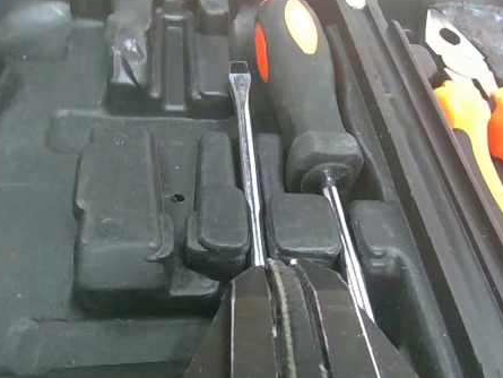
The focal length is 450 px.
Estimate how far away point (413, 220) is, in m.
0.122
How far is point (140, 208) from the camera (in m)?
0.115
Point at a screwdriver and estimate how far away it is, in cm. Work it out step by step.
Location: (324, 160)
Opposite edges: (286, 166), (359, 148)
Apparent size = sqrt((359 - 286)^2 + (166 - 148)^2) = 75 px
Physical size ≈ 2.2 cm
Depth = focal length * physical size / apparent size = 450 * 2.2 / 75 = 13.2 cm
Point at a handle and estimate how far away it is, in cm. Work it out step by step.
Location: (292, 45)
Opposite edges: (260, 75), (330, 57)
Apparent size = sqrt((330 - 260)^2 + (75 - 57)^2) = 72 px
Physical size ≈ 2.5 cm
Depth = focal length * physical size / apparent size = 450 * 2.5 / 72 = 15.6 cm
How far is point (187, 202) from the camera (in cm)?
12.9
